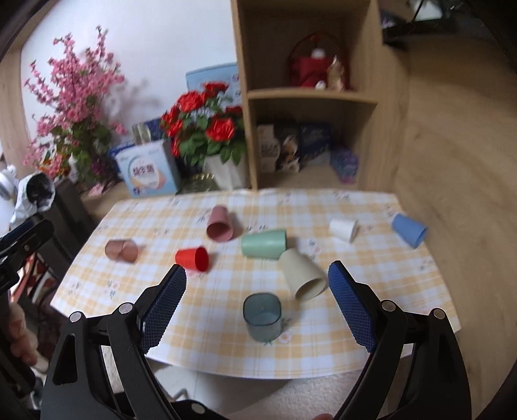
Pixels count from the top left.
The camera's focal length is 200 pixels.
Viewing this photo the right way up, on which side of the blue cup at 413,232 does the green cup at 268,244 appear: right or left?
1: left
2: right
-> 1
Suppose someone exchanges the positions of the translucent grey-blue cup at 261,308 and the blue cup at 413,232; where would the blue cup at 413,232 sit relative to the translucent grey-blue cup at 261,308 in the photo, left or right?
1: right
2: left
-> 2
